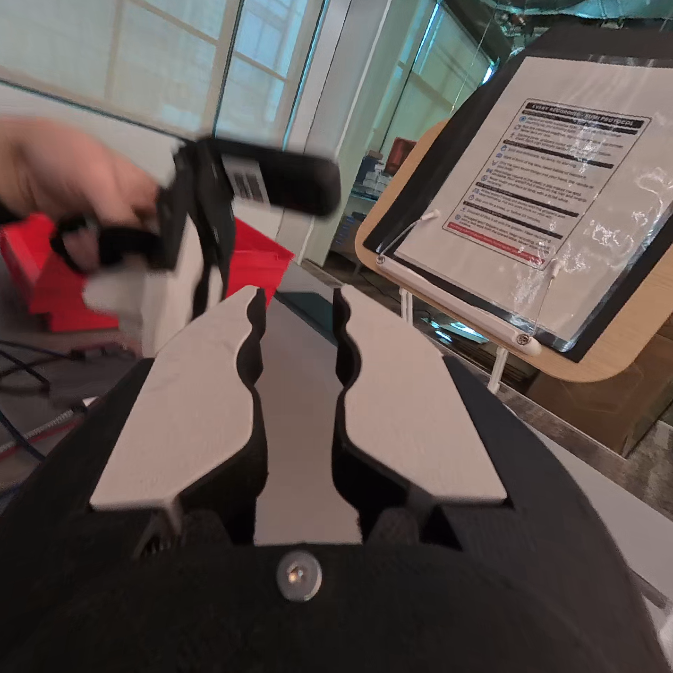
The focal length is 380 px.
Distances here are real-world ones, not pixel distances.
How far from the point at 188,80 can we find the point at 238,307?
326.0 cm

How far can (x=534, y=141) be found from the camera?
1.461 ft

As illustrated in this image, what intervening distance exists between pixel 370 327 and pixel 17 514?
8.3 cm

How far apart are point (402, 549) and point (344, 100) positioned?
3750 mm

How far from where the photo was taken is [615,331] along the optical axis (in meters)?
0.38

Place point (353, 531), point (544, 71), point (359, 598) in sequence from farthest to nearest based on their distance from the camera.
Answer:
point (544, 71)
point (353, 531)
point (359, 598)

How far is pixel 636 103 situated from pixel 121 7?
2.94 meters

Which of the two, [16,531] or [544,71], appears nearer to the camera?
[16,531]

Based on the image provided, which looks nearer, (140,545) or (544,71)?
(140,545)

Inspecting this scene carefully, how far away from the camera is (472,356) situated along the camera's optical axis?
9.782 ft

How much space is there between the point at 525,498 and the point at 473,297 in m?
0.40

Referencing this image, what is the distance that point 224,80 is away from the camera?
273.8 centimetres

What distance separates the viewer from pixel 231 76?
9.051ft

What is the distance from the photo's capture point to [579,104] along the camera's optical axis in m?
0.43

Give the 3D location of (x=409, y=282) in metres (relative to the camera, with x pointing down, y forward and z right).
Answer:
(-0.068, 0.468, 0.085)

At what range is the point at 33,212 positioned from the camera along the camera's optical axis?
233 mm

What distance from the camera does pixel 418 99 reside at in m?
4.34

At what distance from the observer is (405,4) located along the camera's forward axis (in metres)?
3.03

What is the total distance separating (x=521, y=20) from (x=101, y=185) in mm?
4839

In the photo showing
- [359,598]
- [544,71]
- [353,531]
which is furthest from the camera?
[544,71]

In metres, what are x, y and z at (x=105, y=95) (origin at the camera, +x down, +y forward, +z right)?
(-1.586, 2.259, -1.523)

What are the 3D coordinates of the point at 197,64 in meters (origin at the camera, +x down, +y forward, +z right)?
(-1.982, 2.551, -1.022)
